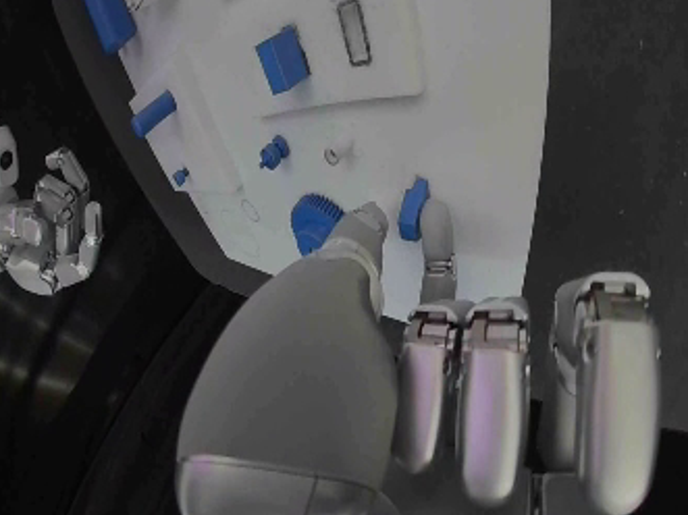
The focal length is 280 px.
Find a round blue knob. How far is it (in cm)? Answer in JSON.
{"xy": [312, 219], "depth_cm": 19.3}
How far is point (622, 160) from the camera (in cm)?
8.9
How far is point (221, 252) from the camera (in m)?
0.385
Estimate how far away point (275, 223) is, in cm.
24.8
